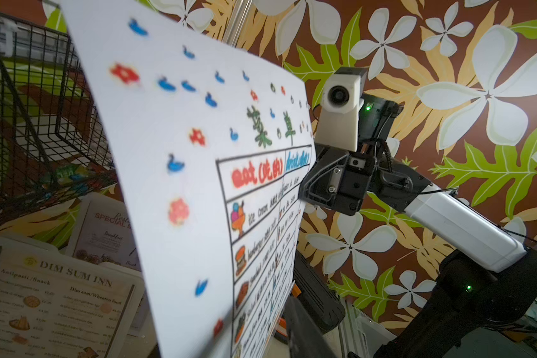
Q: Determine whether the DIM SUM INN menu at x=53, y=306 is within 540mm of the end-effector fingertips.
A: Yep
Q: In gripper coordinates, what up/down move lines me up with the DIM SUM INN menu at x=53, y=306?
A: Down 146mm
